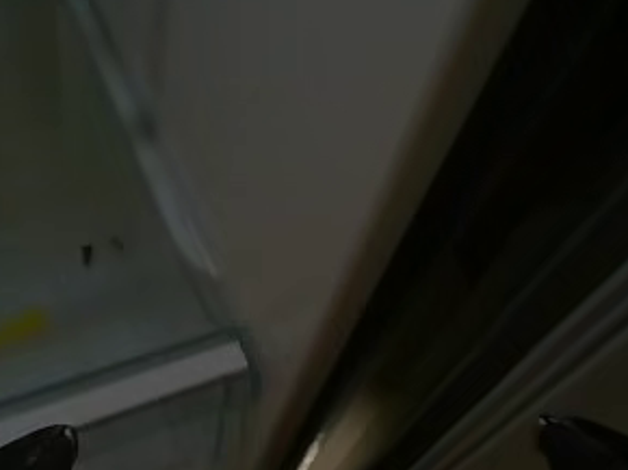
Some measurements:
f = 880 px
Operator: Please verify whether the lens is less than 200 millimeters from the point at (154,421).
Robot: no
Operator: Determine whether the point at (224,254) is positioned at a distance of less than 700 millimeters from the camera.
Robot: yes
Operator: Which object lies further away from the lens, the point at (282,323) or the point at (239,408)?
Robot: the point at (239,408)
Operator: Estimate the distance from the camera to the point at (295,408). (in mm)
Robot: 342 millimeters
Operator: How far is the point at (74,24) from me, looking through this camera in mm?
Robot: 414 millimeters
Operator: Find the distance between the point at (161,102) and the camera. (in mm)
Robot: 346 millimeters
